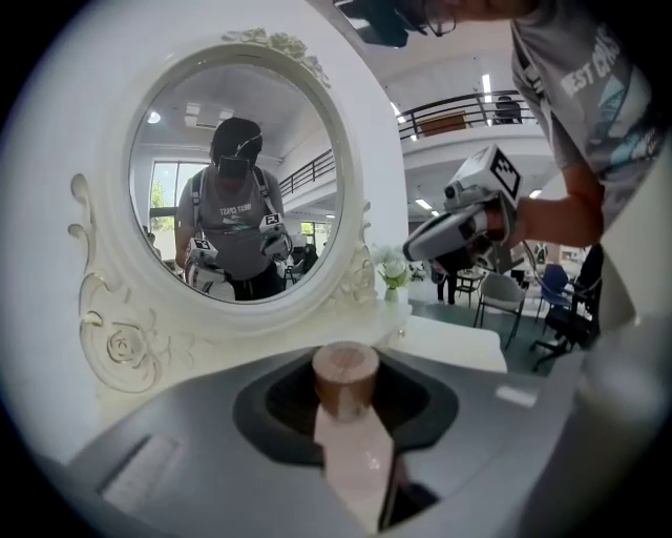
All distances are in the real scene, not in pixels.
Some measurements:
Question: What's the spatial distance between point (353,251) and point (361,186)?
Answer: around 19.5 centimetres

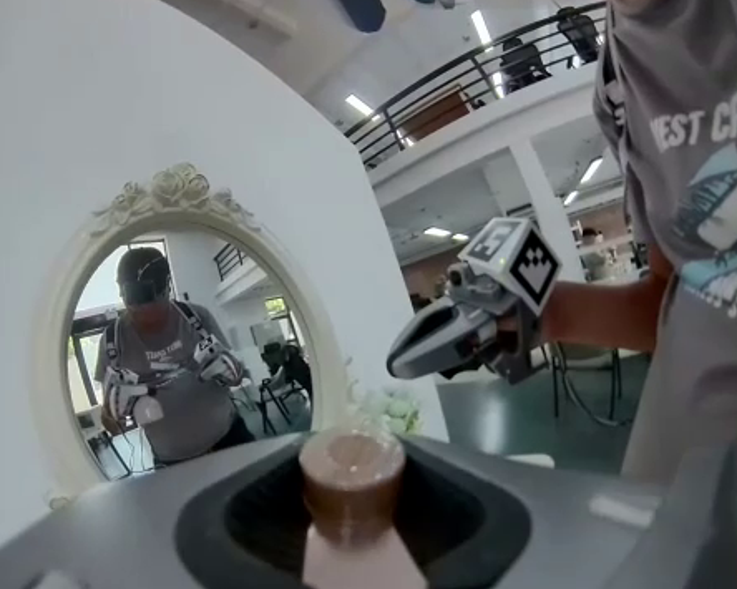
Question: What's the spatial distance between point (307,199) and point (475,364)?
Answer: around 61.5 centimetres

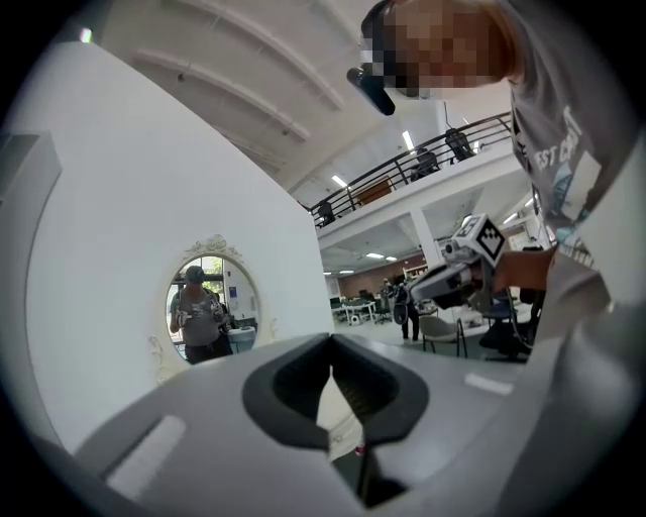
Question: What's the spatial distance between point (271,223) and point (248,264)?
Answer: around 40.2 centimetres

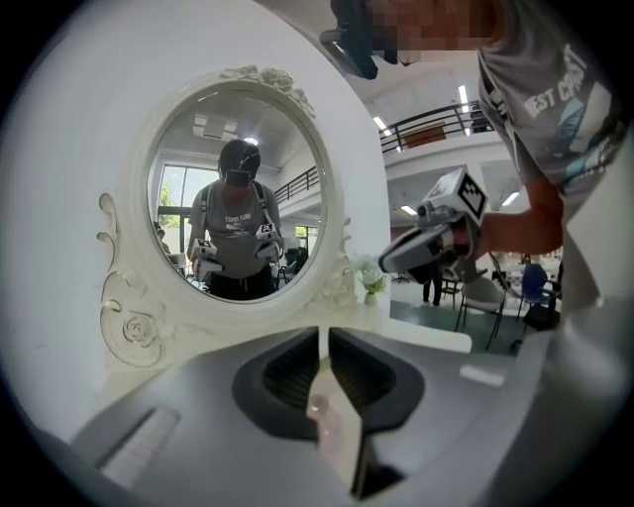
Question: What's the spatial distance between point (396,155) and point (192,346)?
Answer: around 355.5 centimetres

